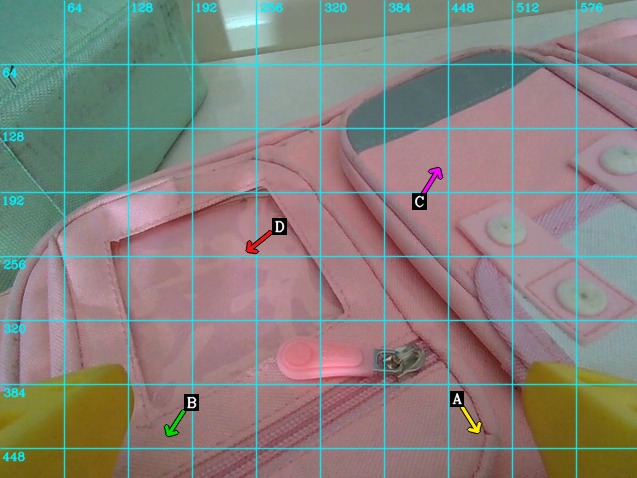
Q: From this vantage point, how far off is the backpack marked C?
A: 17.1 centimetres.
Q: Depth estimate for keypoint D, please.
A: 15.8 centimetres.
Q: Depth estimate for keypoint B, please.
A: 11.3 centimetres.
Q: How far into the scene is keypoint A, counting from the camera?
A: 10.3 centimetres.
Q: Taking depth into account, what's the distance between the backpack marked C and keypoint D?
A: 8.9 centimetres.
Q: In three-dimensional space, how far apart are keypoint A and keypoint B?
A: 8.6 centimetres.
